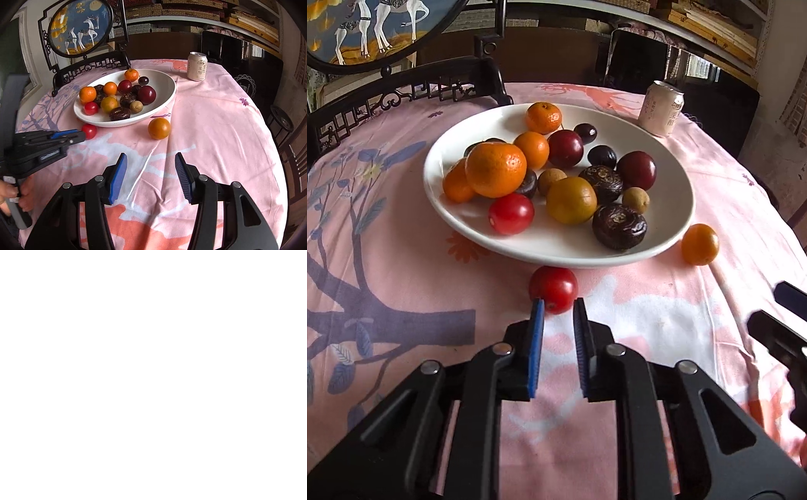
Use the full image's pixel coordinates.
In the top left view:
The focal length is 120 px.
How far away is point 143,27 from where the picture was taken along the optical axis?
0.868m

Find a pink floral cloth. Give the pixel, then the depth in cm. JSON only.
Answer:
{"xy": [220, 125], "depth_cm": 20.7}

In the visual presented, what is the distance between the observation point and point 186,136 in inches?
7.83

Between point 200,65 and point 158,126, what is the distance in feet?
0.855

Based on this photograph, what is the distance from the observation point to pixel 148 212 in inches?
4.74

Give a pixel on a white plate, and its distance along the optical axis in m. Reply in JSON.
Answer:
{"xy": [165, 92], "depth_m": 0.275}

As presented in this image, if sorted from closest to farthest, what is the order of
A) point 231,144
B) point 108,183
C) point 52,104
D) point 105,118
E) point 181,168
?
point 108,183, point 181,168, point 231,144, point 105,118, point 52,104

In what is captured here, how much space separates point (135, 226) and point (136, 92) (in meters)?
0.250

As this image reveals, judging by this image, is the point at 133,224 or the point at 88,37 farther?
the point at 88,37

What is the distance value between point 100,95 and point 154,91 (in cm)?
12.9

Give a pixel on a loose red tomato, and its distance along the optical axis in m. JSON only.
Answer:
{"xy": [90, 130], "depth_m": 0.199}

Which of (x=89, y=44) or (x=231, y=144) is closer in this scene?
(x=231, y=144)

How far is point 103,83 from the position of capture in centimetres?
33.7

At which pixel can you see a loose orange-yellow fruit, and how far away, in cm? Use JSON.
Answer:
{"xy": [159, 128], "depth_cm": 18.3}

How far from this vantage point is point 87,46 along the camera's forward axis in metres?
0.365

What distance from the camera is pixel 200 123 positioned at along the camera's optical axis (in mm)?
216

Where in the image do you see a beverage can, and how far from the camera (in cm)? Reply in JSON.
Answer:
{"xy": [197, 66], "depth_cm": 31.2}

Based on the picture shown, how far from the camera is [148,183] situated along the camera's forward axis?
5.80 inches

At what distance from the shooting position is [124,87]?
273 mm

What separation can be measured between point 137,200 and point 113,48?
129.1 cm

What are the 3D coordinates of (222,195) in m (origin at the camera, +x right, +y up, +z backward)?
(0.050, -0.050, -0.062)

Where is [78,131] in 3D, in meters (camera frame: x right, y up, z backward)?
(-0.122, -0.011, -0.170)
